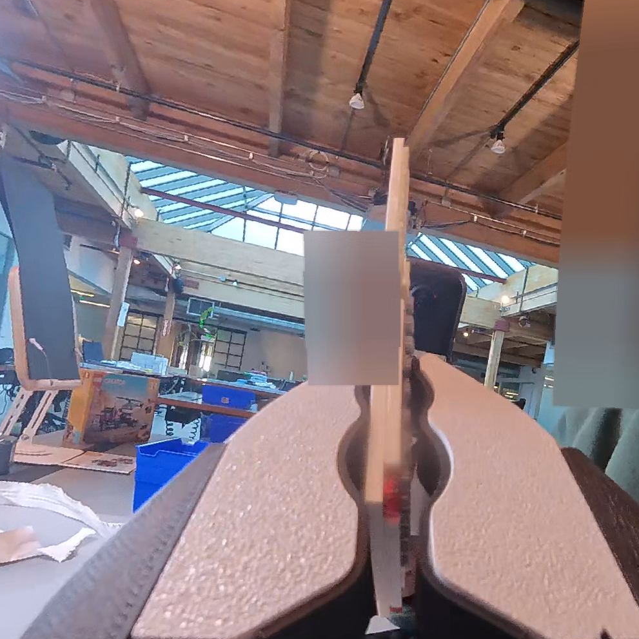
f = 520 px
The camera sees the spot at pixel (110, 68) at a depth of 204.5 in.
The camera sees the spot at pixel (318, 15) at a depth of 153.2 in.
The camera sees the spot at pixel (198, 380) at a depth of 177.2 in.
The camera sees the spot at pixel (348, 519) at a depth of 3.0 in.
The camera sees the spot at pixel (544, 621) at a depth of 2.2 in.
